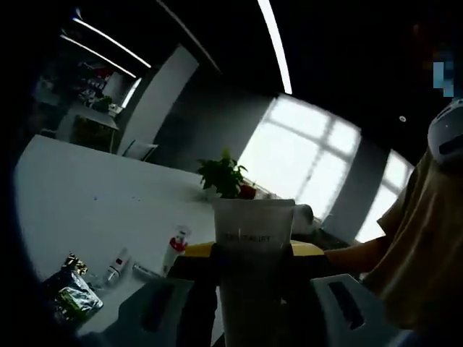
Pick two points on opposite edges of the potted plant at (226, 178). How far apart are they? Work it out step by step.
Real span ≈ 31.2 cm
Opposite edges: (203, 189), (241, 172)
Span in the image = √((241 - 203)² + (189 - 172)²) = 42 px
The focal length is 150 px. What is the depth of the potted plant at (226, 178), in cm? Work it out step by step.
Depth = focal length × real span / span in the image = 150 × 31.2 / 42 = 111.4 cm
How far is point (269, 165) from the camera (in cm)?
247.1
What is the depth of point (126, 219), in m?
0.40
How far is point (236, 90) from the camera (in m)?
2.75
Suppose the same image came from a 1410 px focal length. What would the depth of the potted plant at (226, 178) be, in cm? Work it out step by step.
Depth = focal length × real span / span in the image = 1410 × 31.2 / 42 = 1047.4 cm
